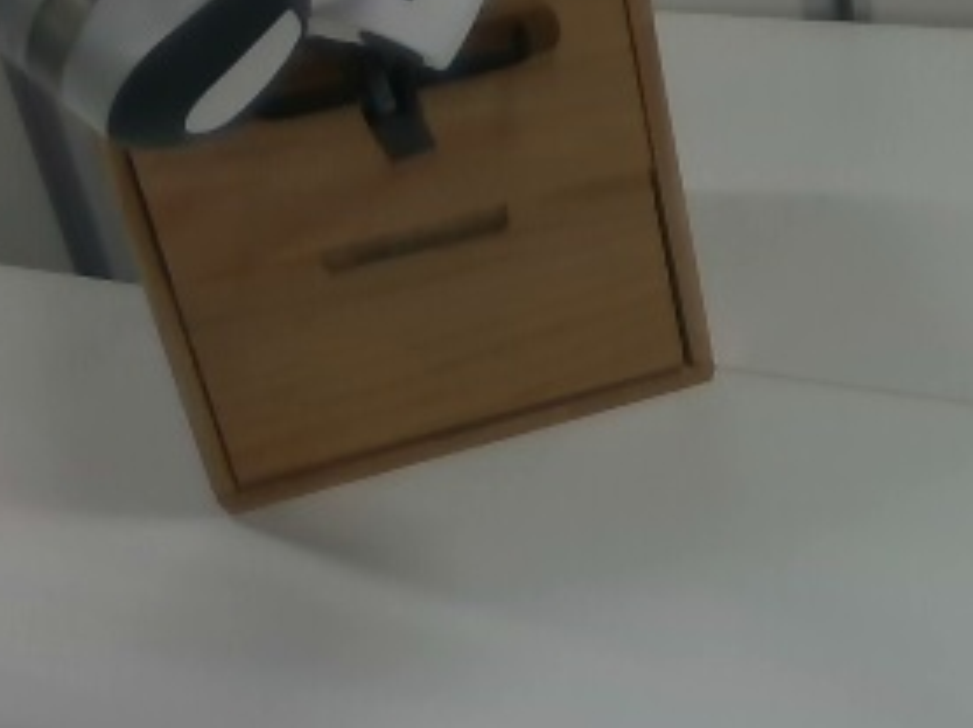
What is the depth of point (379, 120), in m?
1.121
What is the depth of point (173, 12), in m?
0.902
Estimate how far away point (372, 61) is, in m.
1.121
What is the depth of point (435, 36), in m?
1.023
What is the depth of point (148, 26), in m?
0.900
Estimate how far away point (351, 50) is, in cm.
109.8
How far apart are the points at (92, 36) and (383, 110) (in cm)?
22.8
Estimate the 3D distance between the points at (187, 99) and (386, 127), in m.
0.216
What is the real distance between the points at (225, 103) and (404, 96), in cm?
17.4
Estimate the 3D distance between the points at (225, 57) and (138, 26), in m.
0.038
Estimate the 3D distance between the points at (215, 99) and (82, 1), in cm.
7.0
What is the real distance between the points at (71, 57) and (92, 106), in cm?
2.3
